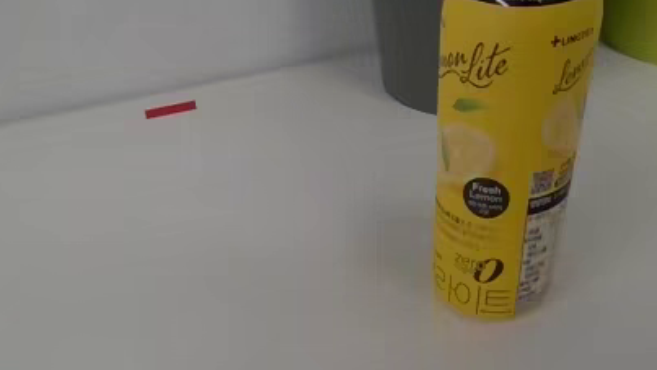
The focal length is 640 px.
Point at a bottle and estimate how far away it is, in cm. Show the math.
Position in the image: (519, 38)
Opposite edges: (439, 72), (588, 88)
Size in pixels = sqrt((588 - 439)^2 + (88 - 72)^2) = 150 px
Actual size: about 6.1 cm
Depth = focal length * actual size / size in pixels = 640 * 6.1 / 150 = 26.0 cm
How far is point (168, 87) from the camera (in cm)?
61.4
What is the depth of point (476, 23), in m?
0.24
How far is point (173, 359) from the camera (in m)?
0.34
